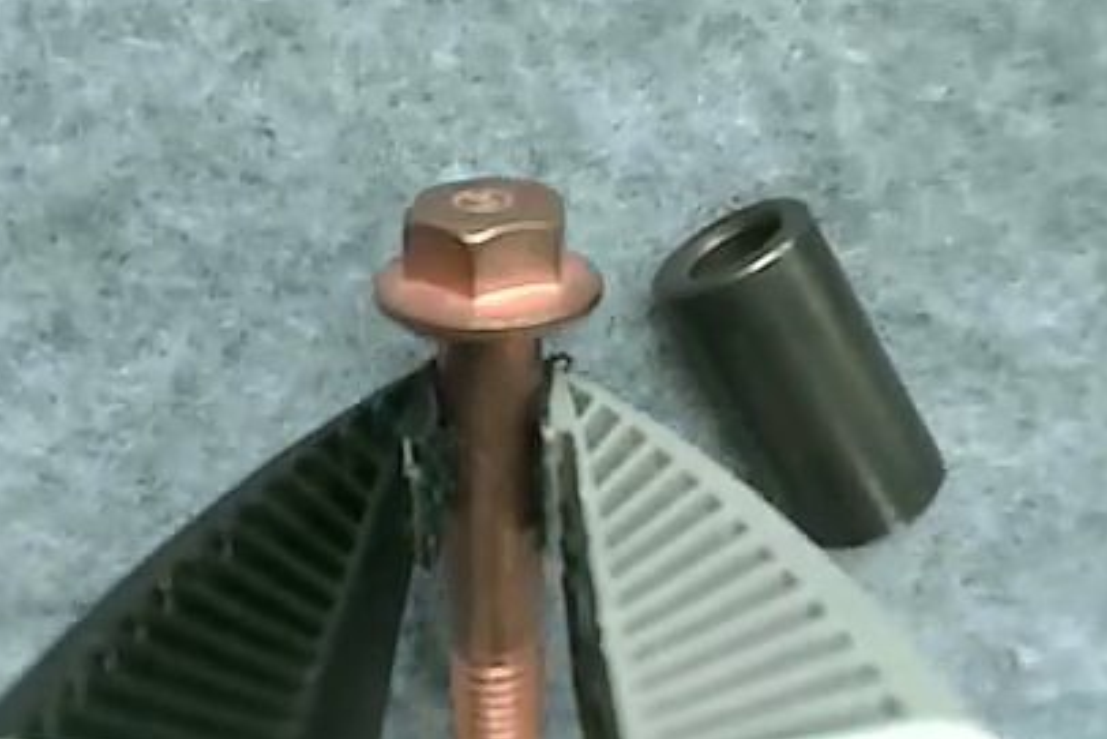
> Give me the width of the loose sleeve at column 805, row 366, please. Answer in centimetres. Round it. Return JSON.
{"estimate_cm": 2}
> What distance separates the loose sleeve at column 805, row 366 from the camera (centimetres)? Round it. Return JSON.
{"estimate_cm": 12}
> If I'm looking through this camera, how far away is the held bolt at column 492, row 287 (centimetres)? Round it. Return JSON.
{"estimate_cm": 11}
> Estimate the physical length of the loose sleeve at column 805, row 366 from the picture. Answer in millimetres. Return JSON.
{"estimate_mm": 37}
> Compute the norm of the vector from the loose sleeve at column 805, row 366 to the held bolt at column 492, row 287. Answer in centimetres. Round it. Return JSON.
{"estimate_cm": 3}
